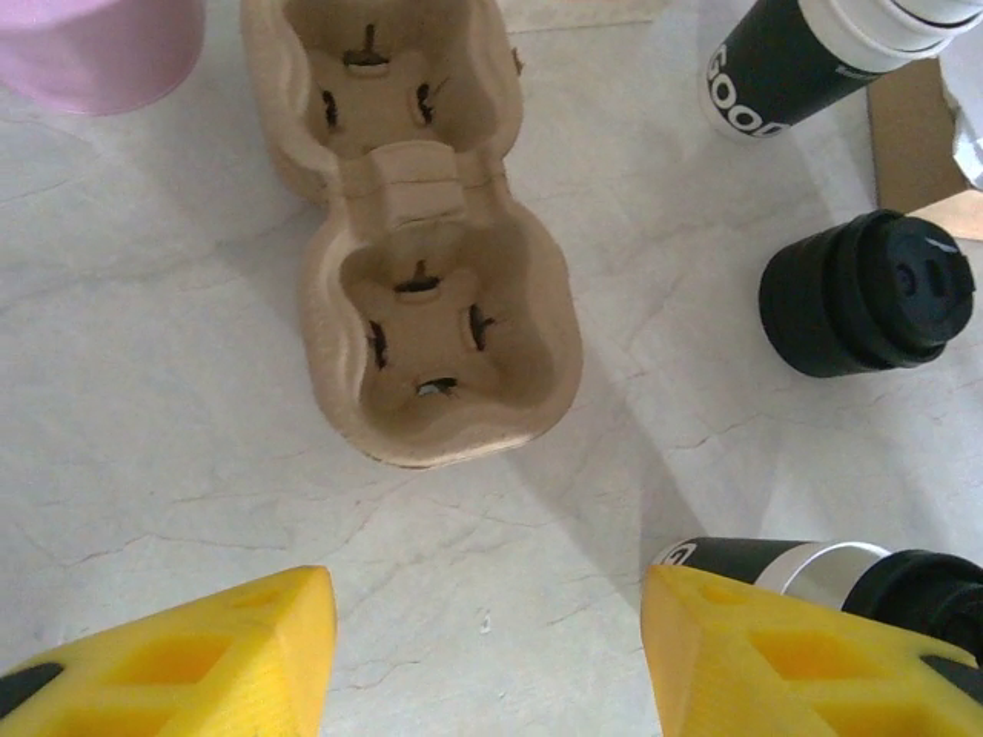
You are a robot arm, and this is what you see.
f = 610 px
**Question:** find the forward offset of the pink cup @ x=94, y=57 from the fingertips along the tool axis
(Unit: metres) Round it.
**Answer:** Close to 0.21 metres.

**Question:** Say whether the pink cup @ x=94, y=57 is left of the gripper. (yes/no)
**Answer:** Yes.

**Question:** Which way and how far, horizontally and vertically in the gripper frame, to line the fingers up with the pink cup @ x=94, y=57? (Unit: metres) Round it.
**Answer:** Move the gripper 0.16 metres left and 0.08 metres up.

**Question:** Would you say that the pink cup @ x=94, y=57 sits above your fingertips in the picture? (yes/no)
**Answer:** Yes.

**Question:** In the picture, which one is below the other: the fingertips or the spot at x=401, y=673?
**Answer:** In the picture, the spot at x=401, y=673 is below the fingertips.

